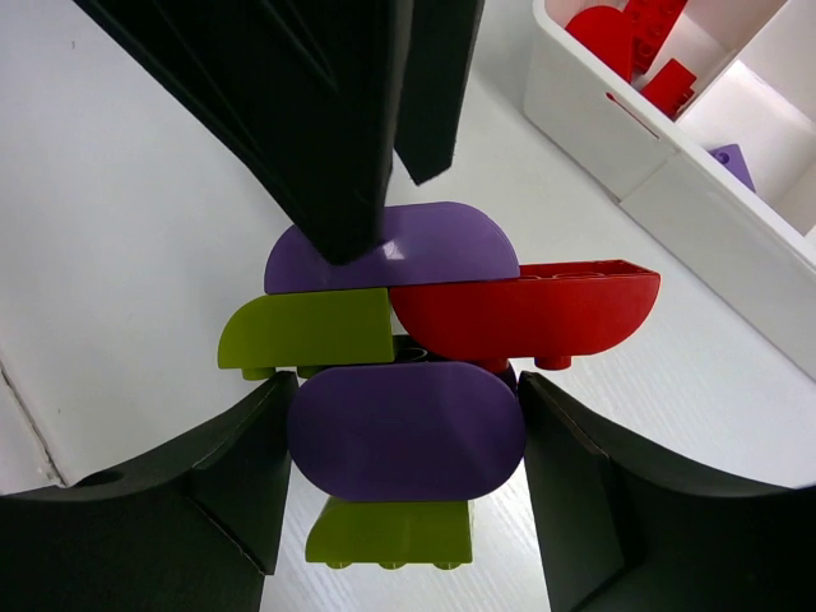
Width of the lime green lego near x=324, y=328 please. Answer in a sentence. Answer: The lime green lego near x=324, y=328 is approximately 17 mm in width.
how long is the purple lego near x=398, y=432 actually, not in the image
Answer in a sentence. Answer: The maximum extent of the purple lego near x=398, y=432 is roughly 59 mm.
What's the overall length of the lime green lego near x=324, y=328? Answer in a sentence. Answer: The estimate for the length of the lime green lego near x=324, y=328 is 42 mm.
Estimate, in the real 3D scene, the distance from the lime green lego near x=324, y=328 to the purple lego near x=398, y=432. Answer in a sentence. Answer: The direct distance between the lime green lego near x=324, y=328 and the purple lego near x=398, y=432 works out to 31 mm.
